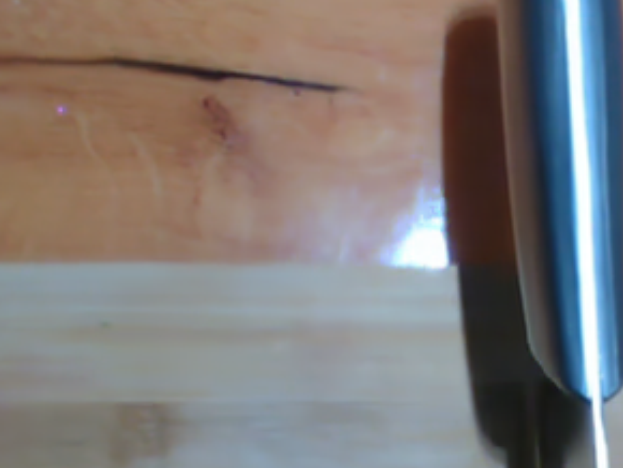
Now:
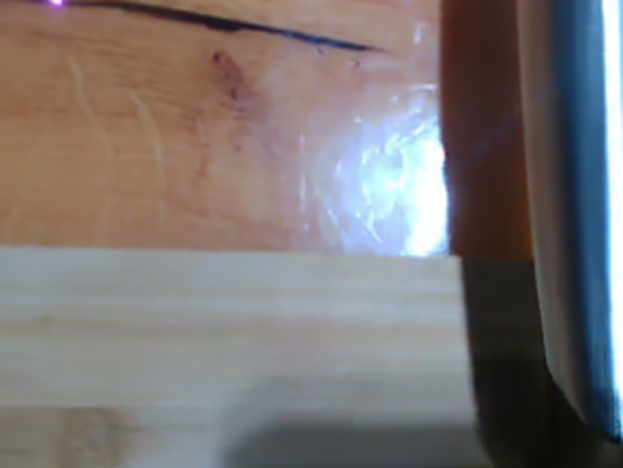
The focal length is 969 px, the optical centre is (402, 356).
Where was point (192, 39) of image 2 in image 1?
[183, 88]
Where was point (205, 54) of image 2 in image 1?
[195, 100]
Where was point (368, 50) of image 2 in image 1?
[339, 90]
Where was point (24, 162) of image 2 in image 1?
[37, 200]
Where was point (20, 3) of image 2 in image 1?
[31, 64]
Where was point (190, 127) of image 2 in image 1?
[184, 163]
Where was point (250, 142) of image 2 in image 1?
[238, 173]
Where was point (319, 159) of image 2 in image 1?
[300, 185]
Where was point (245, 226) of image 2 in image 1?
[236, 247]
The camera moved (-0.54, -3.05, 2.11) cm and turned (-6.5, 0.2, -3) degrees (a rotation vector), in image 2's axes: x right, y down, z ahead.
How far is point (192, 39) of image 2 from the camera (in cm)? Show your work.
Same point in image 1: (183, 88)
Lens distortion: small
Without the rotation = (183, 88) rotated by (6.5, -0.2, 3) degrees = (188, -47)
Disparity in y = -47 - 39 = -86 px
Pixels from centre = -47 - 356 = -403 px
Depth = (focal length · move down - pixels from centre · move ahead) / disparity = (969 · (-3.05) - (-403) · 2.11) / (-86) = (-2955.45 - (-850.33)) / (-86) = -2105.12 / (-86) = 24.5 cm
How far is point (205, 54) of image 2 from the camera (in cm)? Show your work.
Same point in image 1: (195, 100)
Lens distortion: small
Without the rotation = (195, 100) rotated by (6.5, -0.2, 3) degrees = (201, -33)
Disparity in y = -33 - 54 = -87 px
Pixels from centre = -33 - 356 = -389 px
Depth = (focal length · move down - pixels from centre · move ahead) / disparity = (969 · (-3.05) - (-389) · 2.11) / (-87) = (-2955.45 - (-820.79)) / (-87) = -2134.66 / (-87) = 24.5 cm
